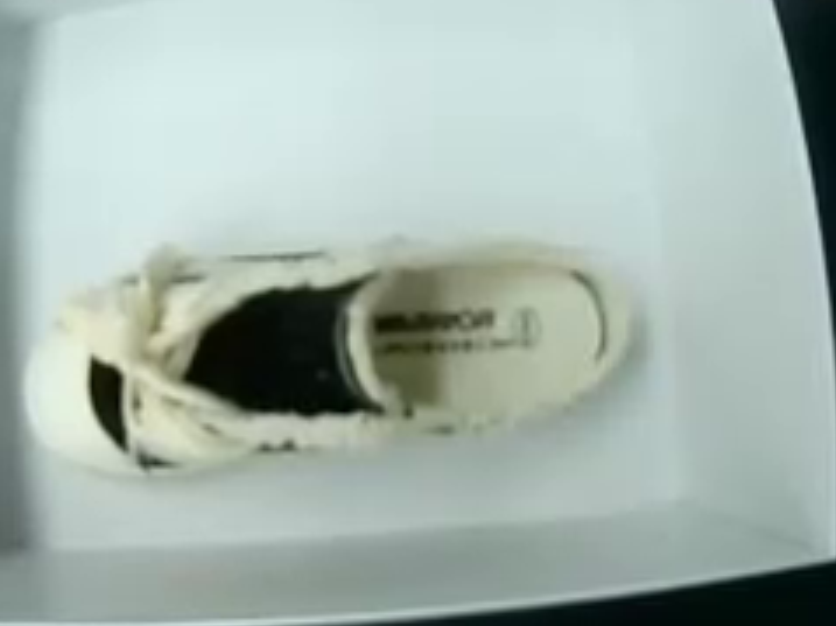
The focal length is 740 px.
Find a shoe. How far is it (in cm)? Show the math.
Location: (190, 361)
Edge pixels: (319, 252), (333, 448)
Span in the image = sqrt((333 - 319)^2 + (448 - 252)^2) = 196 px
Real span ≈ 6.8 cm
Depth = focal length * real span / span in the image = 740 * 6.8 / 196 = 25.7 cm
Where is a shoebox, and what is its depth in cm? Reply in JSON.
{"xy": [362, 12], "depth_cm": 33.8}
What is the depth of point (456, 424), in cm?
27.0
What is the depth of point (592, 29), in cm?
34.0
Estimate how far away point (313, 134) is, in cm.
33.9
